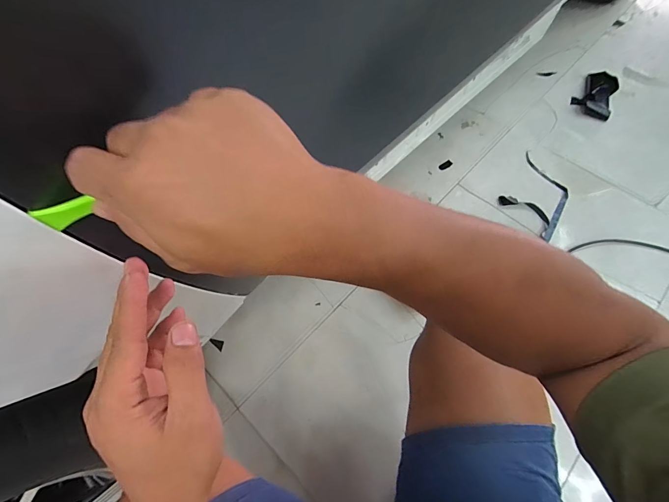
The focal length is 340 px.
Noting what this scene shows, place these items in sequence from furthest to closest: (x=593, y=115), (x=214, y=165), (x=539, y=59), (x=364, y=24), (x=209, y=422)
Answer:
1. (x=539, y=59)
2. (x=593, y=115)
3. (x=364, y=24)
4. (x=209, y=422)
5. (x=214, y=165)

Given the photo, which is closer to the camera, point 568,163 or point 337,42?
point 337,42

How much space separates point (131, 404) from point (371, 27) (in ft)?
2.672

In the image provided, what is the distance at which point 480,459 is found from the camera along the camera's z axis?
1.325ft

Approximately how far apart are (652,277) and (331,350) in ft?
2.841

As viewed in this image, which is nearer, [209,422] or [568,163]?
[209,422]

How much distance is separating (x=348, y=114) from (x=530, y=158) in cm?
65.9

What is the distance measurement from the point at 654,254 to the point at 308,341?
963 mm

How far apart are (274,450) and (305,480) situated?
3.52 inches

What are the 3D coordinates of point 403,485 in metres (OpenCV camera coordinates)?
(0.096, 0.327, 0.476)

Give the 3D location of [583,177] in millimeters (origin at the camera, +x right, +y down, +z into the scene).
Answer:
(785, -232, 1077)

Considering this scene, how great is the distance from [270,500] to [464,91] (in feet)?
2.635

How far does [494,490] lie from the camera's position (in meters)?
0.393

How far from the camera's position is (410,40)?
2.253ft

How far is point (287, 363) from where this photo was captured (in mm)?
795

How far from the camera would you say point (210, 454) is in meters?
0.205

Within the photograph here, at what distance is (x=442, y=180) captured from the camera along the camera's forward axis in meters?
1.084

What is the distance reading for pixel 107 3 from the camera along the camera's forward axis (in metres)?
0.419

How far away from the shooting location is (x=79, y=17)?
0.403m

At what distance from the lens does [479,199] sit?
1010mm

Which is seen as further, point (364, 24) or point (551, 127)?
point (551, 127)

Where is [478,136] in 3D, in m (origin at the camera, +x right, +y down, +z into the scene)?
(0.492, -0.391, 1.168)

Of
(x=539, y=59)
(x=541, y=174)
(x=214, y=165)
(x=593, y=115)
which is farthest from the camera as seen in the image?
(x=539, y=59)
